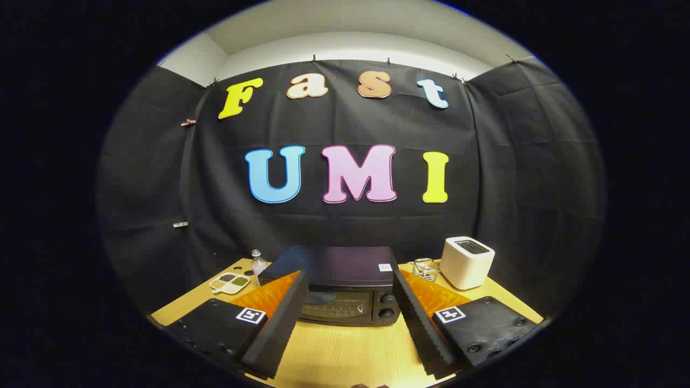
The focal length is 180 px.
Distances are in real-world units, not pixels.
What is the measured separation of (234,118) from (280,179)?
0.563 m

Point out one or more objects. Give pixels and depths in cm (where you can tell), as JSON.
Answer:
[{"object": "wooden table", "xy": [345, 350]}, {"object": "small wire rack", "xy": [425, 269]}, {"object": "white pop-up toaster", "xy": [467, 262], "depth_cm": 44.2}, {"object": "black toaster oven", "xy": [345, 286], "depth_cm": 32.1}, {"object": "small clear bottle", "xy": [259, 262]}]

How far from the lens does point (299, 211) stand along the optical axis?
2.812 feet

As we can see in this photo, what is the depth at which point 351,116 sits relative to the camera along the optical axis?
2.751 ft

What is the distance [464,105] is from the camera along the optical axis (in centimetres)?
84.0

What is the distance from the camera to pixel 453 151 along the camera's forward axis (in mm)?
878

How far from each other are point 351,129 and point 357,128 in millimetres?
31

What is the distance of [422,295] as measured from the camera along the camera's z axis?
0.093 meters

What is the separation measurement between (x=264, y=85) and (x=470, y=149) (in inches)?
54.40

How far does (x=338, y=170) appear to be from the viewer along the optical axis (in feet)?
2.806

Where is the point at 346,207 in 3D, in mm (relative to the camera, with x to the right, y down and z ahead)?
(-15, 37, 867)

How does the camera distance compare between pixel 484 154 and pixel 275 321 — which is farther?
pixel 484 154

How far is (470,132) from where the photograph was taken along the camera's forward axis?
870 mm

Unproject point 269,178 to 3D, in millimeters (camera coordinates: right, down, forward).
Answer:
(-414, -133, 835)

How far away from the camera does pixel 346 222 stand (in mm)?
867

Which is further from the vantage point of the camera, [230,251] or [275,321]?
[230,251]

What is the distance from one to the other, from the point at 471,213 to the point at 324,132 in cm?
101.0
